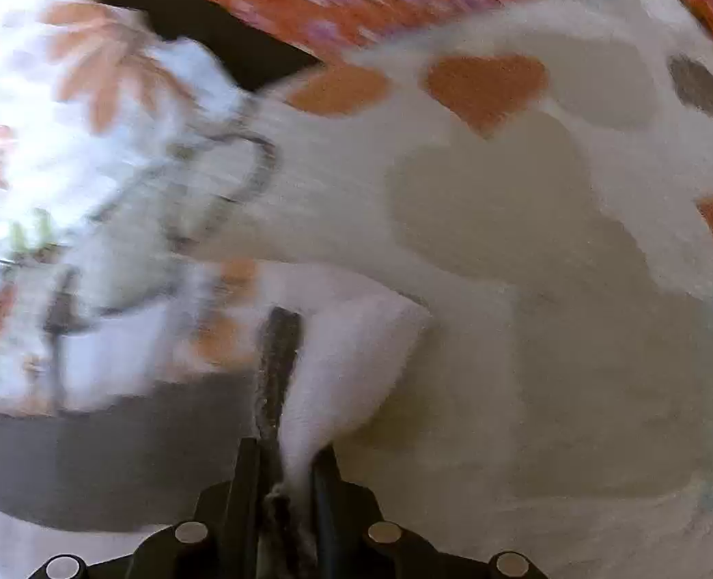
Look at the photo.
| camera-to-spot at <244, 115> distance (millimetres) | 330 |
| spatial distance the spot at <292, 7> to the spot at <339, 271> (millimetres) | 287 |
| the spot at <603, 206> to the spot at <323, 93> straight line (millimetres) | 223 |
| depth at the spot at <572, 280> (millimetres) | 173 |
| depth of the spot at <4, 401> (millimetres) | 284 |
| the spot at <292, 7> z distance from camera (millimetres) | 329 |
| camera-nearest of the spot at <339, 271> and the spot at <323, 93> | spot at <339, 271> |
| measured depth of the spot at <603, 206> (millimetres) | 183 |
